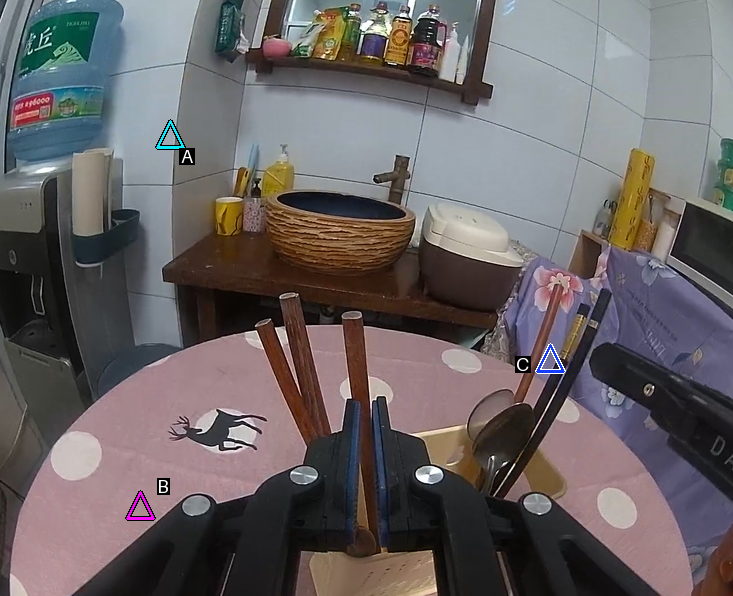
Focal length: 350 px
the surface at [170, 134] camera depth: 64 centimeters
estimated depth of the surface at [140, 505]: 23 centimeters
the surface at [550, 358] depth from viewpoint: 72 centimeters
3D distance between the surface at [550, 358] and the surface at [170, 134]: 102 centimeters
